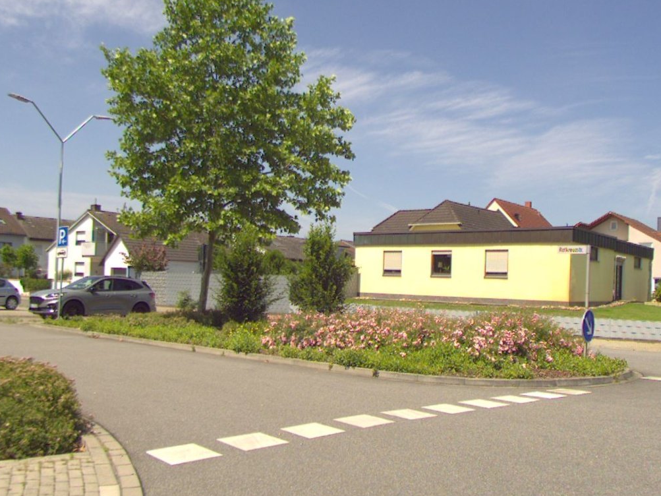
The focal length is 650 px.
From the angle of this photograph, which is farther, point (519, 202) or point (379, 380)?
point (519, 202)

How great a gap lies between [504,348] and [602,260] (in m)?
23.1

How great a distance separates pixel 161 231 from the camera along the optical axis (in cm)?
1770

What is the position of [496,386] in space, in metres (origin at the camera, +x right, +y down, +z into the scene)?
(2.61, 2.09, 10.28)

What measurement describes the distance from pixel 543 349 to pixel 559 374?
1142 mm

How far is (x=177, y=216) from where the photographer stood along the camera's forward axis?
1818 cm

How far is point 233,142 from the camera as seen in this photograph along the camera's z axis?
19.3 m

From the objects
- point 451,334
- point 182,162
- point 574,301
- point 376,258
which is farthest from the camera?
point 376,258

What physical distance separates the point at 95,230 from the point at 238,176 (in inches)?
1846

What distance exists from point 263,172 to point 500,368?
37.4 feet

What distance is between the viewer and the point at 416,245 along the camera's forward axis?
3441 cm

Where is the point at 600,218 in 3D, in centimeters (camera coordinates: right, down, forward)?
(2808, -291, 6917)

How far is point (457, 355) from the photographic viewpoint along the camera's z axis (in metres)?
11.3

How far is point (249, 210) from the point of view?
61.9 feet

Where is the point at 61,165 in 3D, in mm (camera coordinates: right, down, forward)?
(-10706, -3159, 25872)

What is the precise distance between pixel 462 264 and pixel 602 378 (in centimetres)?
2161

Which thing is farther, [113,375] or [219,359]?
[219,359]

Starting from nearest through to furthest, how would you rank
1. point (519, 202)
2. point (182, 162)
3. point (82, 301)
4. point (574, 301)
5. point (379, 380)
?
point (379, 380) → point (182, 162) → point (82, 301) → point (574, 301) → point (519, 202)

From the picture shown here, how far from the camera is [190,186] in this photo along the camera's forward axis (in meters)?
17.6

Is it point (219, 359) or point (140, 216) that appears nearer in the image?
point (219, 359)

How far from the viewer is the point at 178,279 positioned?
1490 inches

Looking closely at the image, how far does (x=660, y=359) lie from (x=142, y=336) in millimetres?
12645

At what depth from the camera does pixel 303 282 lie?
16.6 m
